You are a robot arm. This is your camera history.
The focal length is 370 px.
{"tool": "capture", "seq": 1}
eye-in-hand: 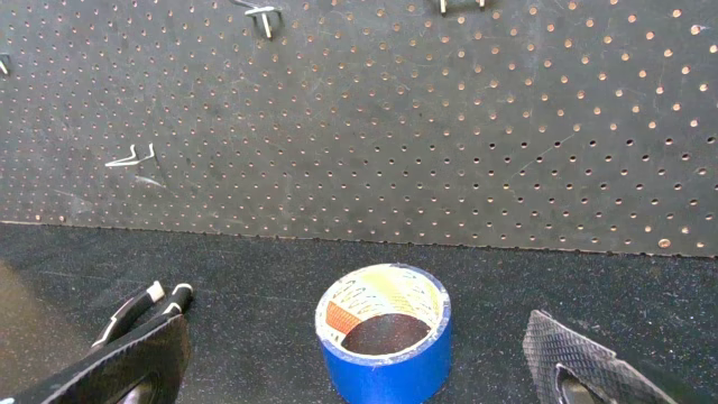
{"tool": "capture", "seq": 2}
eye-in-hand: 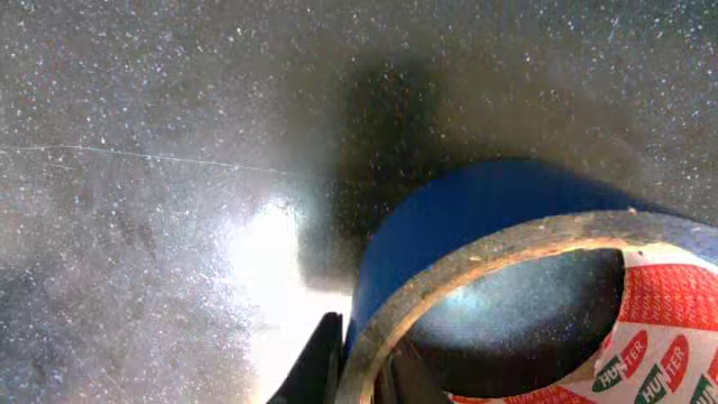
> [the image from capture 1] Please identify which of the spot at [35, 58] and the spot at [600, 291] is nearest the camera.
spot at [600, 291]
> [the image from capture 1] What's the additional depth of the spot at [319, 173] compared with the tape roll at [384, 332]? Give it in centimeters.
10.6
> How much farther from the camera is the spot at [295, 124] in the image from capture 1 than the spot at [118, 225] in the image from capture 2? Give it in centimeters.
24.0
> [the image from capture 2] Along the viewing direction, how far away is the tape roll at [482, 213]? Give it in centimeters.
7.7
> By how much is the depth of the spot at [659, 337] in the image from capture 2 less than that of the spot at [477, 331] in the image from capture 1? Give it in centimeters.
16.7
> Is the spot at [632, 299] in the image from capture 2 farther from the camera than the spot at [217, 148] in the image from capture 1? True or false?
False
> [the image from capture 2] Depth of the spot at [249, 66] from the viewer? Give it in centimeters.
10.9
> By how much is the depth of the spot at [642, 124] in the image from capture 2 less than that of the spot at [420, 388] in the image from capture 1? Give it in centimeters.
11.8
